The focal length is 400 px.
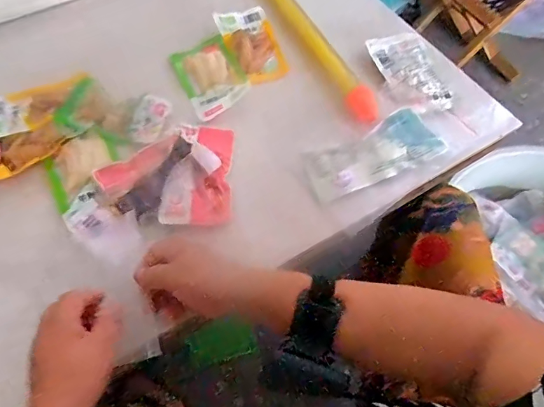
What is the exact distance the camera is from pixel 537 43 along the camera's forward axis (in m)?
1.169

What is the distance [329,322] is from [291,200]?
167 millimetres

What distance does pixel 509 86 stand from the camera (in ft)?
3.732

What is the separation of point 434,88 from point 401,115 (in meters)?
0.074

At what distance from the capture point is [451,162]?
45.8 centimetres

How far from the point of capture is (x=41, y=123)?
1.683ft

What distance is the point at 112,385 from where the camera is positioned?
1.000 feet

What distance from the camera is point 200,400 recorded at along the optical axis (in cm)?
31.9

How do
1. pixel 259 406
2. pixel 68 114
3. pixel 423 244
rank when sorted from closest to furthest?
1. pixel 259 406
2. pixel 423 244
3. pixel 68 114

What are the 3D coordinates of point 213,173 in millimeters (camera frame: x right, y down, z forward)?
(-67, -34, 456)

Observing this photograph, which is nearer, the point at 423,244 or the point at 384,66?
the point at 423,244

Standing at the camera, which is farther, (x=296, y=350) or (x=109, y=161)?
(x=109, y=161)

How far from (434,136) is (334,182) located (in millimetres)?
134

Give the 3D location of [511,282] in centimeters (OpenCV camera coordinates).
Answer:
(46.6, 15.3, 75.6)

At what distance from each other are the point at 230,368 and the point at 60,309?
14.6 centimetres

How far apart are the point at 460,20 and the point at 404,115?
2.641 feet

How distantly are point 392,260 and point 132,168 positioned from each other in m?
0.317

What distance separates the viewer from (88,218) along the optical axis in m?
0.437

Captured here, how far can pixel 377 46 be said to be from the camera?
0.542 metres

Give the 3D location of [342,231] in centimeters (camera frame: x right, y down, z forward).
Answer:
(8.0, 3.2, 44.8)

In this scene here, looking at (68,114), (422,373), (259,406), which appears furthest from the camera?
(68,114)

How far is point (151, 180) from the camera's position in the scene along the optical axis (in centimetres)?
45.6
